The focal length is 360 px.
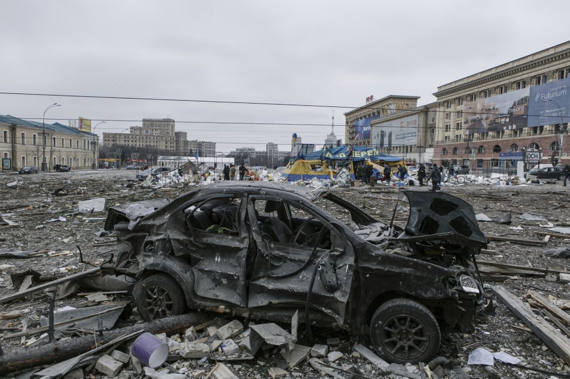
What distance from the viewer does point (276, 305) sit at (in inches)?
146

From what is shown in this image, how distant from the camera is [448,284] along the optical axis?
3.37m

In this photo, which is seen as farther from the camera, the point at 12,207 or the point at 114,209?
the point at 12,207

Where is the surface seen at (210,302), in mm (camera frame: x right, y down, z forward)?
(-812, 1235, 3910)

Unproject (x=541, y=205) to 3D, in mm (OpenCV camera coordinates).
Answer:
(10682, 677, 14930)

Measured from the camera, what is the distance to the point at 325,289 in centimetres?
353

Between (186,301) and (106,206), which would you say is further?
(106,206)

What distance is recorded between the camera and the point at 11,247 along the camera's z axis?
7797 mm

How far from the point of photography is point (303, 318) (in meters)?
3.63

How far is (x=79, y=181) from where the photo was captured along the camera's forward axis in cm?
2897

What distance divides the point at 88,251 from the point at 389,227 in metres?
6.21

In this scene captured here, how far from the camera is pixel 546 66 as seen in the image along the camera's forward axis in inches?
2069

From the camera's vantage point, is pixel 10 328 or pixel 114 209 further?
pixel 114 209

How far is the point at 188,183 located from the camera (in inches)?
1037

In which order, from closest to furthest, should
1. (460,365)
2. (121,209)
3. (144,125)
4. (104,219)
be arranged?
1. (460,365)
2. (121,209)
3. (104,219)
4. (144,125)

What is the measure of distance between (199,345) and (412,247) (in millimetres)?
2446

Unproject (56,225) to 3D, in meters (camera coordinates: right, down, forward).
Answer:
(-6.48, 1.02, 10.13)

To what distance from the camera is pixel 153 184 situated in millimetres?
24484

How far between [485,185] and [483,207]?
50.8 feet

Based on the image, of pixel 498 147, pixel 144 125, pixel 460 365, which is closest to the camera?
pixel 460 365

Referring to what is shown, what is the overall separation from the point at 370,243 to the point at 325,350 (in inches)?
46.3

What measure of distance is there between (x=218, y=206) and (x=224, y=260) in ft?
2.91

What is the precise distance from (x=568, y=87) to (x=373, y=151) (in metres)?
33.8
